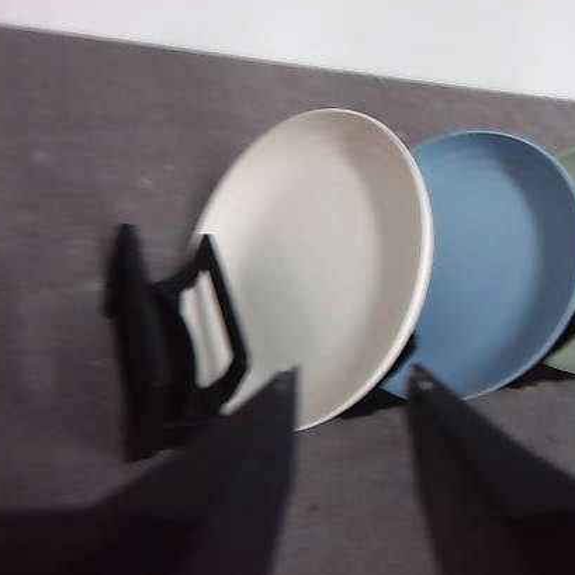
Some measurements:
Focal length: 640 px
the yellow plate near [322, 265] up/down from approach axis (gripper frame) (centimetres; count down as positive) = 7.6
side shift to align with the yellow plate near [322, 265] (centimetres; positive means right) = -2.0
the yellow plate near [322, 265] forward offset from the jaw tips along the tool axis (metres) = 0.268
